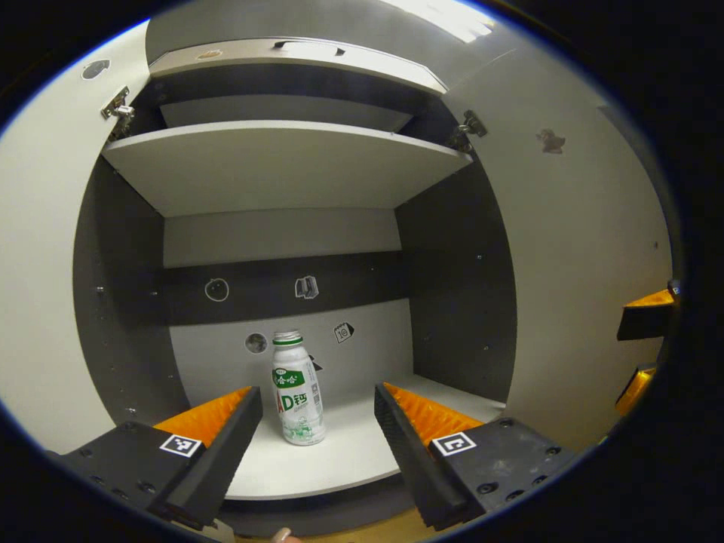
(1) farther from camera: the white bottle at pixel (297,392) than point (354,102)?
a. No
b. Yes
Solution: a
(2) Tell me the distance between point (466,120) and the white bottle at pixel (297,392).
a. 4.8 inches
b. 20.8 inches
c. 12.8 inches
d. 7.9 inches
Solution: b
(3) What distance separates point (387,167) from the camera?
a. 13.5 inches
b. 29.0 inches
c. 62.3 inches
d. 133.9 inches
Solution: a
(4) From where this photo was taken, how far away is point (385,444)?
a. 22.2 inches
b. 47.1 inches
c. 99.7 inches
d. 10.5 inches
Solution: d
(5) Give me the depth of point (466,120).
a. 7.4 inches
b. 11.7 inches
Solution: b
(6) Camera distance of point (431,193)?
a. 9.0 inches
b. 17.3 inches
c. 33.5 inches
d. 64.8 inches
Solution: b
(7) does the camera sit more than 8 inches from point (338,336)
a. Yes
b. No
Solution: a
(8) Say the depth of point (292,91).
a. 18.3 inches
b. 6.9 inches
c. 11.2 inches
Solution: c
